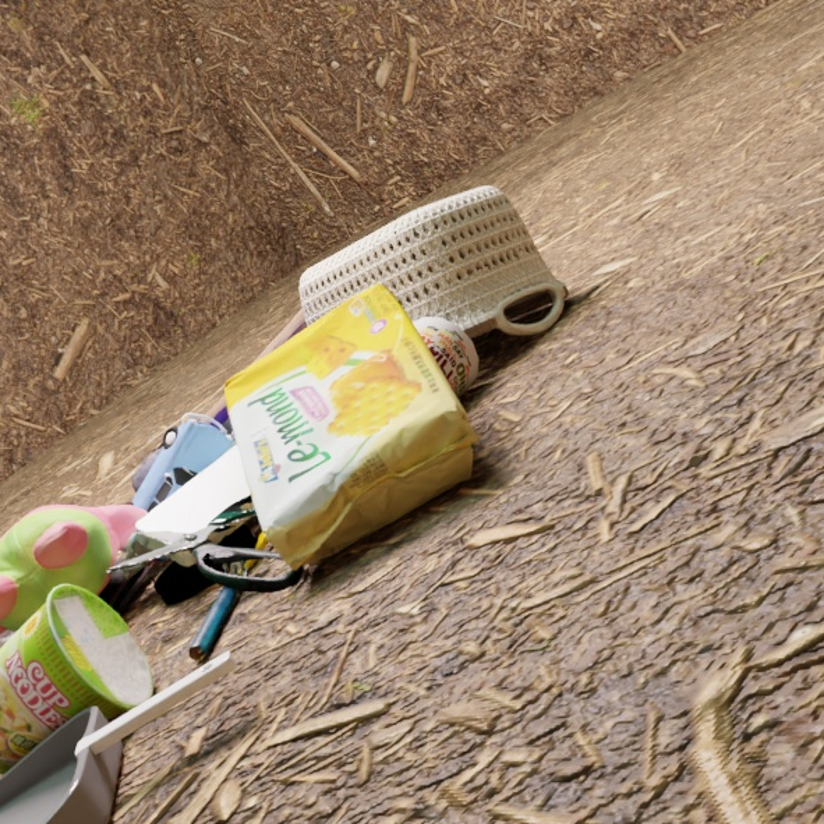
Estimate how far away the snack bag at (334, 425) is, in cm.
94.3
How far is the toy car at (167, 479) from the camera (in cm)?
119.7
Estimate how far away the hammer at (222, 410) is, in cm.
137.0
